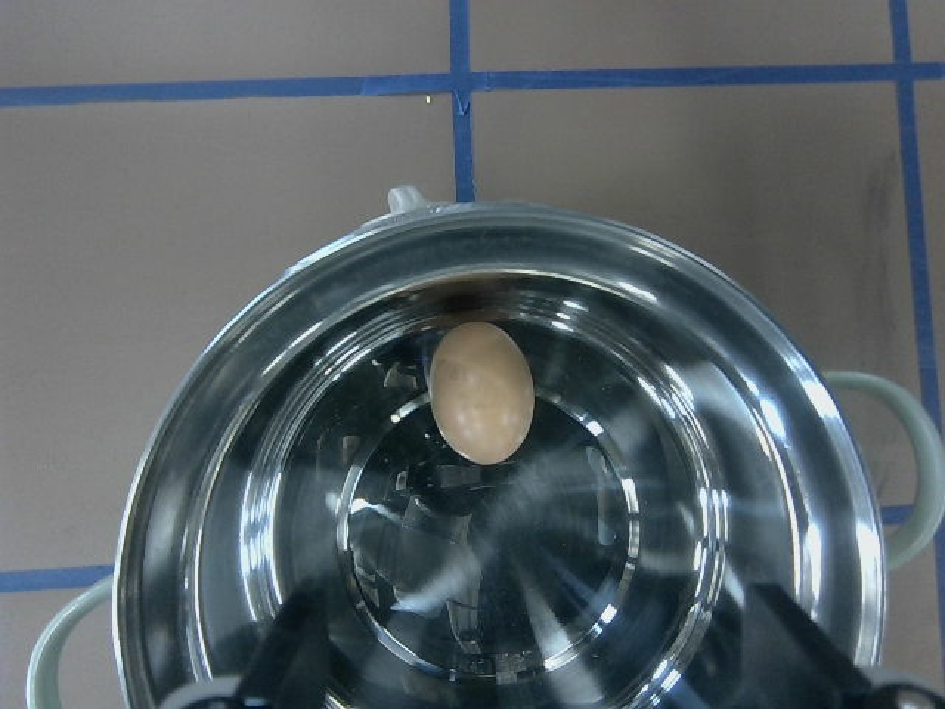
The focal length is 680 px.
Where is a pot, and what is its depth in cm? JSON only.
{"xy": [687, 471], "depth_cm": 28.4}
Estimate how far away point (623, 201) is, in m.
0.359
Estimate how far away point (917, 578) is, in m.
0.360
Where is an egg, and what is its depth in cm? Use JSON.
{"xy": [480, 375], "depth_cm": 27.3}
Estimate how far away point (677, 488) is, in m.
0.290
